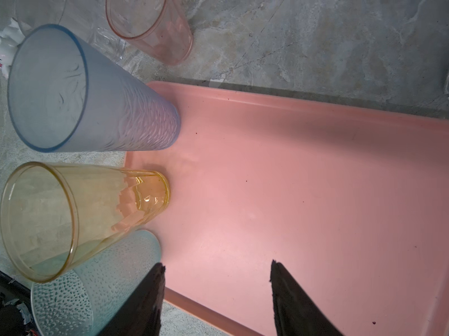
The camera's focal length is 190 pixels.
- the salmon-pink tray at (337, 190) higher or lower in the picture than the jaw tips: higher
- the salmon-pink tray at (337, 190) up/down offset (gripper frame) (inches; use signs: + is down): 1
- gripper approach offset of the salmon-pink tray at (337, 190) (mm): 106
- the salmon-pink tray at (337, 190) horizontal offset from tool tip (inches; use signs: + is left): -5
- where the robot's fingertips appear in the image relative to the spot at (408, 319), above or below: above
